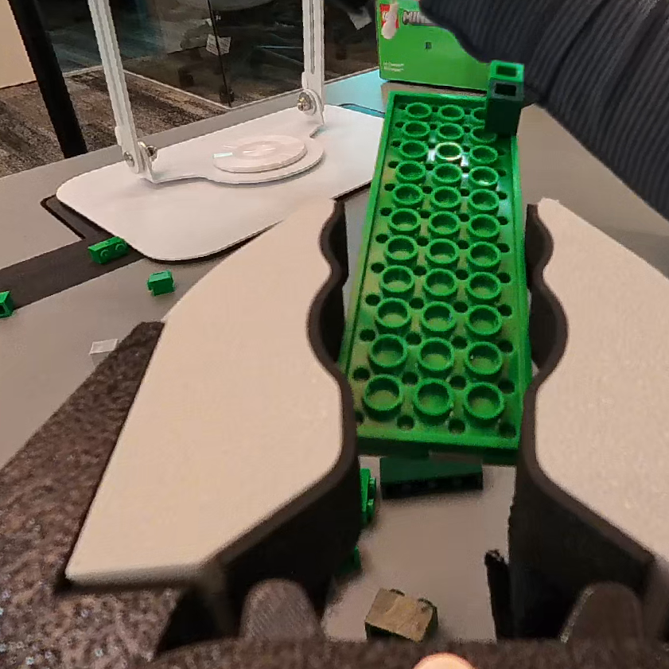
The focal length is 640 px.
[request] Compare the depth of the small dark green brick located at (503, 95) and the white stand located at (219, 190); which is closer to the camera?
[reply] The small dark green brick is closest.
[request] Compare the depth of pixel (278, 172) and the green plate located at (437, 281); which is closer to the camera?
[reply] The green plate located at (437, 281) is closest.
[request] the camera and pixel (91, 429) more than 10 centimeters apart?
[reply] No
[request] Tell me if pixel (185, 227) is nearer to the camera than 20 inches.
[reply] Yes
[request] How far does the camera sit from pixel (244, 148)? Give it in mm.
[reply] 442 millimeters from the camera.
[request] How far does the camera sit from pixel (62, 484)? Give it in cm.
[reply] Around 7.8 centimeters.
